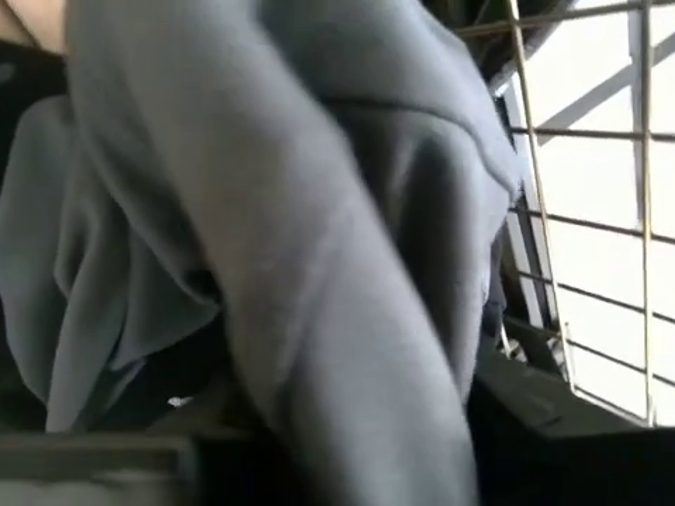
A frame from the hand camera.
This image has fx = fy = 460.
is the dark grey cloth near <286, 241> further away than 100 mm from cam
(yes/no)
No.
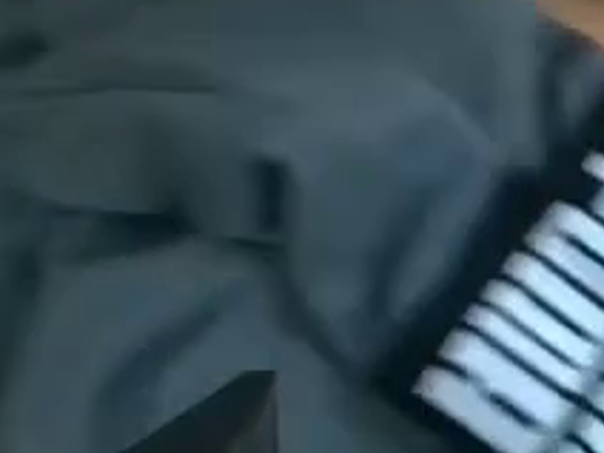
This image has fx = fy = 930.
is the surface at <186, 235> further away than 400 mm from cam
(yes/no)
No.
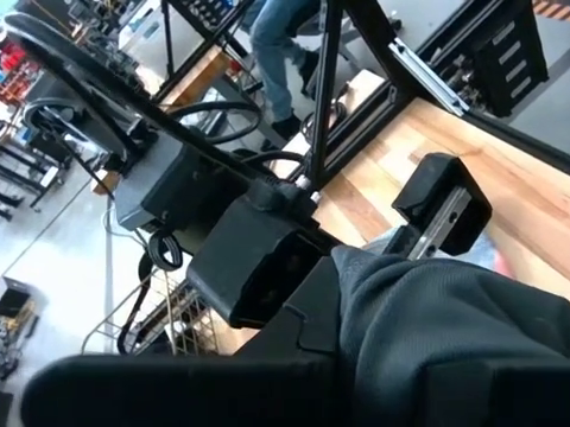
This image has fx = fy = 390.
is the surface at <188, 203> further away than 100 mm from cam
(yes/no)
Yes.
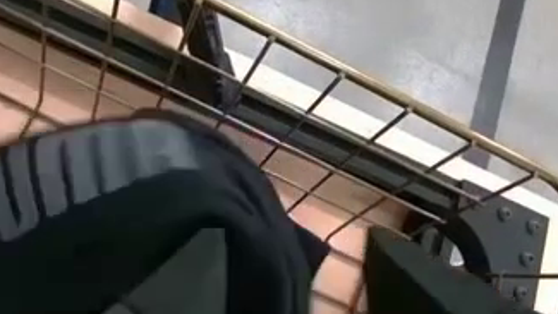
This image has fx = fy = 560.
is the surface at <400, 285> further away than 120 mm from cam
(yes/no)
No.
